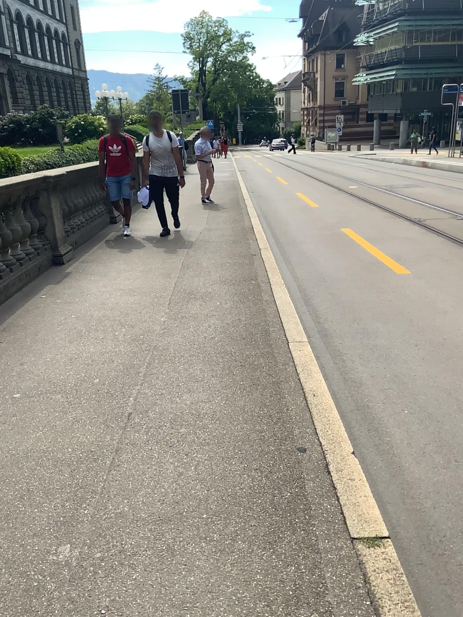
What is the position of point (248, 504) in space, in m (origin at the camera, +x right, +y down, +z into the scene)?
(0.07, 0.83, 2.11)

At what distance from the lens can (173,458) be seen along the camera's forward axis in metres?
2.42

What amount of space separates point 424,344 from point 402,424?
1184 mm

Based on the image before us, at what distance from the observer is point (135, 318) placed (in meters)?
4.24

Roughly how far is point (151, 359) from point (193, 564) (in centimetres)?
180

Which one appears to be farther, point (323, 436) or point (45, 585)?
point (323, 436)

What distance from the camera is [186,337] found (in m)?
3.84

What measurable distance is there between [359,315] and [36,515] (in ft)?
10.4

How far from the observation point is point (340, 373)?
3484mm

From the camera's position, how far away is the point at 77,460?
2.39 metres

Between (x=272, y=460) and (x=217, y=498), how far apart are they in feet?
1.20

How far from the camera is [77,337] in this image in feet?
12.6

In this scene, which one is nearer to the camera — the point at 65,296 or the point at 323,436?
the point at 323,436

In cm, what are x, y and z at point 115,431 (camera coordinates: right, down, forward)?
(-59, 67, 263)

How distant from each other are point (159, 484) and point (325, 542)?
29.4 inches

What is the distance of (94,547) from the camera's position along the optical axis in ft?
6.22

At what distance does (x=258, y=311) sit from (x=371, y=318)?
975mm

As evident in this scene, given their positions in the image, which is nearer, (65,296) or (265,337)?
(265,337)

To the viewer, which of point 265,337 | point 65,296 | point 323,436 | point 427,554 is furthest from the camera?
point 65,296

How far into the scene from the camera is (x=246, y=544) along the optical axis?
189cm

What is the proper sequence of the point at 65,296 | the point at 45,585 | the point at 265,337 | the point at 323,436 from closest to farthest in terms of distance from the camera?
the point at 45,585 → the point at 323,436 → the point at 265,337 → the point at 65,296

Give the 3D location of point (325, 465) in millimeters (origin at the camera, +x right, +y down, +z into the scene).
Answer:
(436, 751, 2354)

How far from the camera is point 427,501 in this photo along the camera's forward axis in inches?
87.9
